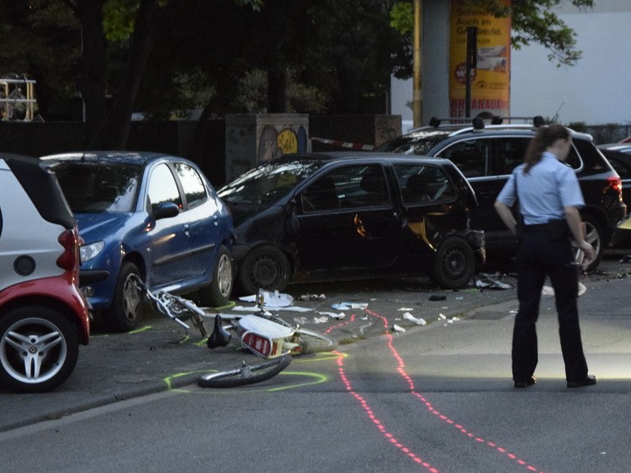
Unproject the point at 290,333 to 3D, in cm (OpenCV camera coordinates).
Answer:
(-20, 77, 978)

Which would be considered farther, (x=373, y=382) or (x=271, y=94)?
(x=271, y=94)

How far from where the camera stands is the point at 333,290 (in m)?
14.4

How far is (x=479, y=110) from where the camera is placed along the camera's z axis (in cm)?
2963

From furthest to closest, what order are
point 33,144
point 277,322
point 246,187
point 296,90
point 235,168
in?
point 296,90 > point 33,144 > point 235,168 > point 246,187 > point 277,322

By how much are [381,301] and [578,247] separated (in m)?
5.37

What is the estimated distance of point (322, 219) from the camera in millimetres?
13303

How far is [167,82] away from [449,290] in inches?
696

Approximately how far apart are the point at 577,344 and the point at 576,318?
0.18 meters

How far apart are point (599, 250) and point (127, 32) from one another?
1739 cm

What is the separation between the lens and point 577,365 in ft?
26.8

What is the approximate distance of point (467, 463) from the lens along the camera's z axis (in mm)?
6324

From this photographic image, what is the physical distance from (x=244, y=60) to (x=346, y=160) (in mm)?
12810

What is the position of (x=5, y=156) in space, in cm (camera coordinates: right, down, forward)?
(-211, -54, 852)

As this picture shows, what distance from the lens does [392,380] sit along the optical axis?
28.6 feet

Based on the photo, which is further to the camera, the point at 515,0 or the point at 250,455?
the point at 515,0

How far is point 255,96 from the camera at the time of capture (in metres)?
44.7

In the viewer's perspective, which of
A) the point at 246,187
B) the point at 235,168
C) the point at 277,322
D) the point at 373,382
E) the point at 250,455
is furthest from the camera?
the point at 235,168

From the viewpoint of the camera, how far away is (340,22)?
2584 centimetres

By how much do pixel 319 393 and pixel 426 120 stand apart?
2128cm

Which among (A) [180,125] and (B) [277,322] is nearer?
(B) [277,322]

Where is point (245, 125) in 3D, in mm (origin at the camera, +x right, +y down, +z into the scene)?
(-1334, -2120, 23604)

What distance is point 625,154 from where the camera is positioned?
18645 millimetres
